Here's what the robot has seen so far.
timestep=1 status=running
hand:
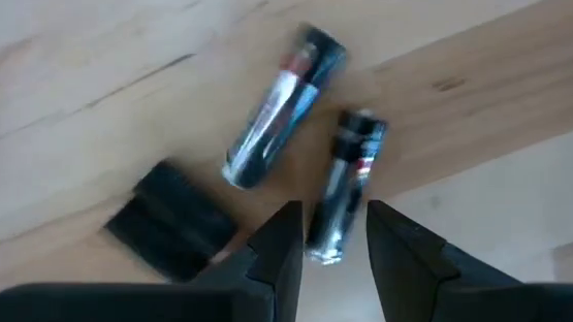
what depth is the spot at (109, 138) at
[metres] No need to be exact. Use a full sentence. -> The z-distance from the camera to the spot at (109, 138) is 0.11 m.
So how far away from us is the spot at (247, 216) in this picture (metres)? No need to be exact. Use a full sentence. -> The camera sees the spot at (247, 216) at a depth of 0.12 m.
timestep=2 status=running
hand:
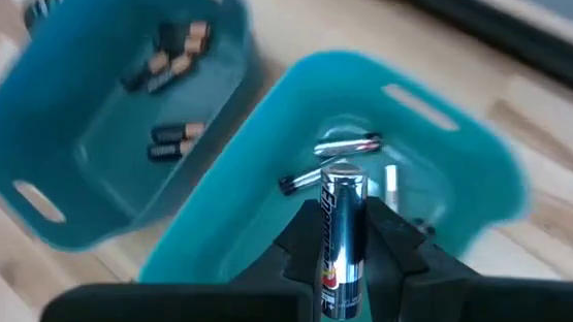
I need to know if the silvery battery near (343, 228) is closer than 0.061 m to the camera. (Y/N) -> N
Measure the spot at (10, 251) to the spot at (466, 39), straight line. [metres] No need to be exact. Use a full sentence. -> The spot at (10, 251) and the spot at (466, 39) are 0.44 m apart.
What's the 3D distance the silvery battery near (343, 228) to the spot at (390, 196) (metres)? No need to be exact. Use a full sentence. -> The segment joining the silvery battery near (343, 228) and the spot at (390, 196) has a length of 0.15 m.
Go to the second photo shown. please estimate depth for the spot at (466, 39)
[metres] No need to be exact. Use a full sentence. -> Relative to the camera, the spot at (466, 39) sits at a depth of 0.25 m.
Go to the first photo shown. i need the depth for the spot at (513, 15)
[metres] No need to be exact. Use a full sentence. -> Relative to the camera, the spot at (513, 15) sits at a depth of 0.10 m.
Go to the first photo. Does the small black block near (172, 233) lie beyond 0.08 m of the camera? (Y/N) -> Y
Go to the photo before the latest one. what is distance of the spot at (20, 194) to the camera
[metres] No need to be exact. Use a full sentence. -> The distance between the camera and the spot at (20, 194) comes out to 0.11 m.
